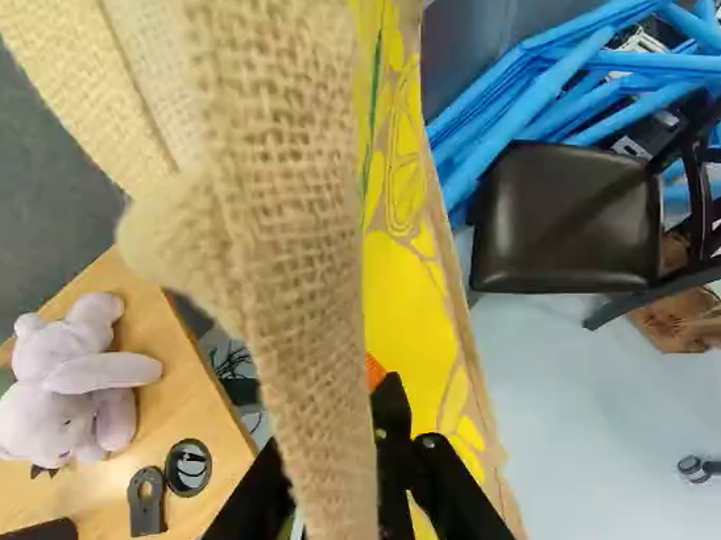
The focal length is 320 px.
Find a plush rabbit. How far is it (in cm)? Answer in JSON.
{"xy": [70, 405], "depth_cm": 46.9}
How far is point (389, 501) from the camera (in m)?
0.103
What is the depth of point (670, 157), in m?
0.727
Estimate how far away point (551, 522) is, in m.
0.992
